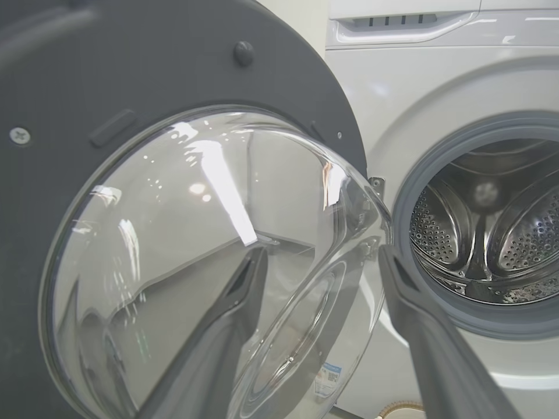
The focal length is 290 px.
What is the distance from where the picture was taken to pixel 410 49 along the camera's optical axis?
346 millimetres

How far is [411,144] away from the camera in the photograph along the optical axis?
0.38 meters

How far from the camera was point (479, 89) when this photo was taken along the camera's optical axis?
32.2 centimetres

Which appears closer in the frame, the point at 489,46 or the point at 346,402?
the point at 489,46

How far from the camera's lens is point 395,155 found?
396mm

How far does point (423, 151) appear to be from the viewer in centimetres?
37.6

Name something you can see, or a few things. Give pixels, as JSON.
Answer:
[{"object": "washing machine door", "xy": [1, 232]}, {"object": "drum", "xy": [515, 232]}]

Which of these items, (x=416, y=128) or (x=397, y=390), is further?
(x=397, y=390)

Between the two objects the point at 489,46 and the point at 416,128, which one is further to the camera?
the point at 416,128

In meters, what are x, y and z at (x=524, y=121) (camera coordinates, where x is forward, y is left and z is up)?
(0.309, -0.300, 0.110)

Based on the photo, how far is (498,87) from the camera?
31.2cm

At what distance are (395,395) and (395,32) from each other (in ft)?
1.93

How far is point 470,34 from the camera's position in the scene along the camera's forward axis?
30.8cm

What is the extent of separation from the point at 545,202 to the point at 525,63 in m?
0.39

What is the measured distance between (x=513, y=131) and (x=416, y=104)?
12.6cm

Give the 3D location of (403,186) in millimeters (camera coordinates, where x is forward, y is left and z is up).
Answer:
(403, -185, 35)

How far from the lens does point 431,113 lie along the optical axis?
35.7 centimetres

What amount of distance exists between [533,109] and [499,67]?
6.6 cm
